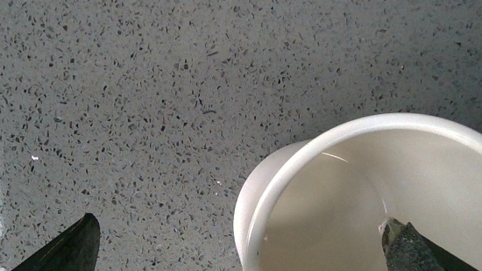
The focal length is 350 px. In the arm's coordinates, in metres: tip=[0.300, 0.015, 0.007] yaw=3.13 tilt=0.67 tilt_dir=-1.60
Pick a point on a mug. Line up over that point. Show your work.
Mug: pixel (313, 205)
Where the gripper would land: (236, 228)
Error right in the picture ≈ 0.048 m
Error up in the picture ≈ 0.008 m
Picture right, in the arm's axes = (cos(yaw), sin(yaw)) = (cos(3.13), sin(3.13)) = (-1.000, 0.012)
Picture up, in the arm's axes = (-sin(yaw), cos(yaw)) = (-0.012, -1.000)
Move = error right × picture right + error up × picture up = 0.048 × (-1.000, 0.012) + 0.008 × (-0.012, -1.000) = (-0.048, -0.007) m
Target = tip + move = (0.300, 0.015) + (-0.048, -0.007) = (0.252, 0.008) m
Length of the move = √((-0.048)² + (-0.007)²) = 0.049 m
Lined up before the move (within 0.02 m)? 0.049 ≥ 0.02, so no
